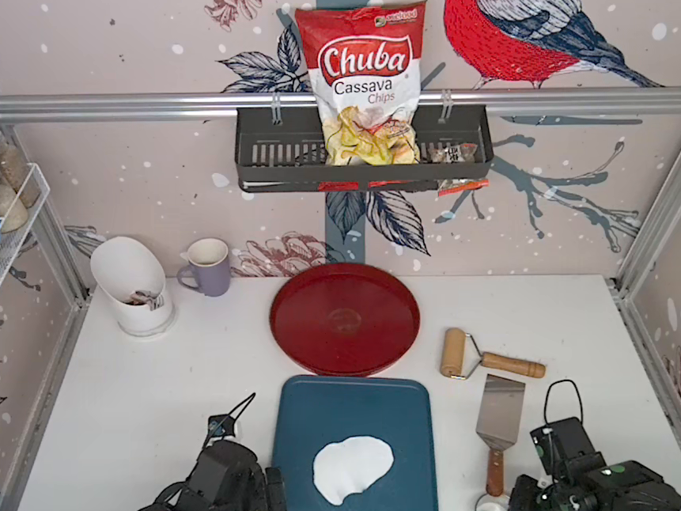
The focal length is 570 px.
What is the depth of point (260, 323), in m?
1.176
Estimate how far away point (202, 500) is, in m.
0.651
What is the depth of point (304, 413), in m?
1.028
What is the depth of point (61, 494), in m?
0.951
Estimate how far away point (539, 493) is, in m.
0.780
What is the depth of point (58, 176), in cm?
108.1
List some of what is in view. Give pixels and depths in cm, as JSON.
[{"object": "white cutlery holder", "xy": [130, 270], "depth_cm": 109.9}, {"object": "purple mug", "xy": [207, 270], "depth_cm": 116.4}, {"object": "spice jar silver lid", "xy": [13, 168], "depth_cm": 86.9}]
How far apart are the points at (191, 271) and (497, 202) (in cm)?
63.4
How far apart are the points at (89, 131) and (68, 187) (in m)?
0.138
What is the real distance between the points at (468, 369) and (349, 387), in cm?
23.0
